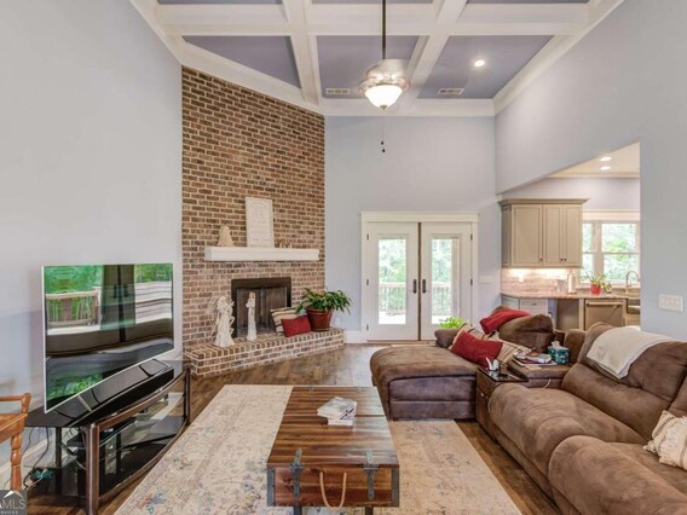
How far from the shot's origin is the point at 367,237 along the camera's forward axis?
658cm

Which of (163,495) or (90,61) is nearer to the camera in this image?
(163,495)

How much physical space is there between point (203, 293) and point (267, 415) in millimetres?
2193

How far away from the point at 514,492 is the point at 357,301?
4312 mm

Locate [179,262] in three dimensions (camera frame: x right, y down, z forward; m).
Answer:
(-2.05, 0.07, 4.82)

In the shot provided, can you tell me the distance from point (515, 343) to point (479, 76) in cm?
398

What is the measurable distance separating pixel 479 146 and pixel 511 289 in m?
2.48

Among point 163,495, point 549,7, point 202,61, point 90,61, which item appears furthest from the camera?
point 202,61

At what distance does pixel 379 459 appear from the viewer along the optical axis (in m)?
1.89

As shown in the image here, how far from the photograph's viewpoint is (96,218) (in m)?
3.23

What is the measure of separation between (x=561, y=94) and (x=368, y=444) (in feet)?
15.0

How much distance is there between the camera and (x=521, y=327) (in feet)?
12.0

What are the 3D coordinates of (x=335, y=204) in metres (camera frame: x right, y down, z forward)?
(-0.13, -0.89, 6.56)

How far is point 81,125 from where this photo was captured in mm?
3045

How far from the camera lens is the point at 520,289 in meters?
6.58

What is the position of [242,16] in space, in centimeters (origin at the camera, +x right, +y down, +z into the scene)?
(-107, -256, 411)

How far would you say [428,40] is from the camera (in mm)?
4529

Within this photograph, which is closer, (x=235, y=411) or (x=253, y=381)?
(x=235, y=411)

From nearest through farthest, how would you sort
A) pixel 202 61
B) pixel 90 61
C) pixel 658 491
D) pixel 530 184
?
pixel 658 491 → pixel 90 61 → pixel 202 61 → pixel 530 184

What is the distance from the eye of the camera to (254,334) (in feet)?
17.6

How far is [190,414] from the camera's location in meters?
3.42

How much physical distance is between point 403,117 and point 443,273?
2742mm

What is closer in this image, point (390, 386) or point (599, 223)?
point (390, 386)
